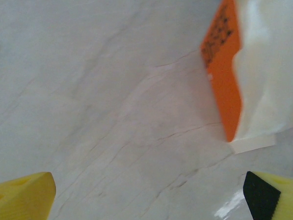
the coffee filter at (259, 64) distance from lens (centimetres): 13.1
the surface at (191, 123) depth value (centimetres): 22.4
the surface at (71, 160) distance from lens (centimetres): 22.9
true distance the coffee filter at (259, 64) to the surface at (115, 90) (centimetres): 15.5
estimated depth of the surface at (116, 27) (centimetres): 24.3
